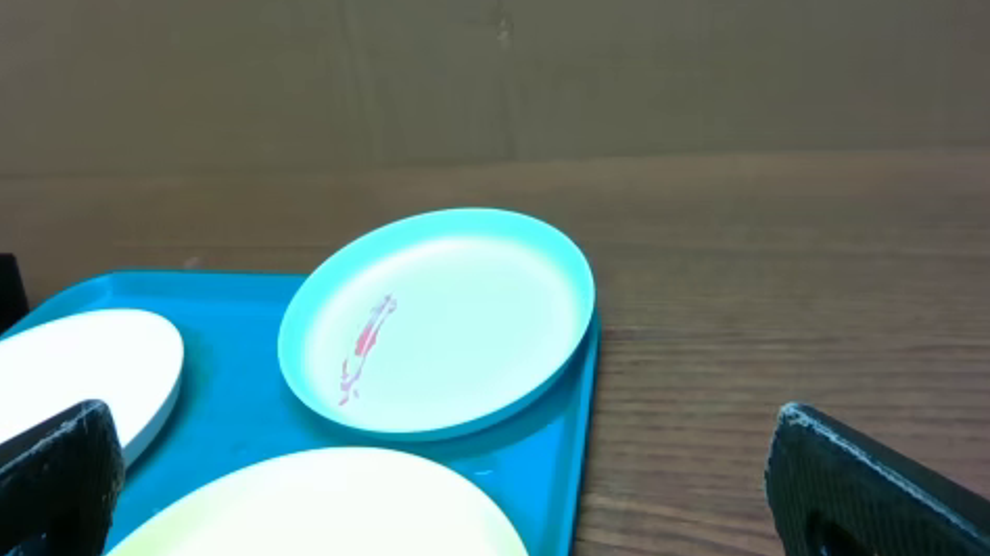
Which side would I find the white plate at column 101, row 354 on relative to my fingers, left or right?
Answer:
Left, no doubt.
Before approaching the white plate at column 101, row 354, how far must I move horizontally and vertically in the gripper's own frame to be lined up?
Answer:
Shift 224 millimeters left and 206 millimeters down.
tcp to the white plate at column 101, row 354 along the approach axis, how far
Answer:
About 285 millimeters.
